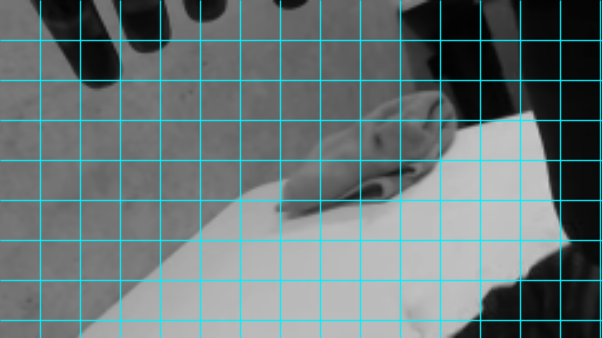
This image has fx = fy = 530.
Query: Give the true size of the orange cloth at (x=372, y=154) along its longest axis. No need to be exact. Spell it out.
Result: twenty-six centimetres
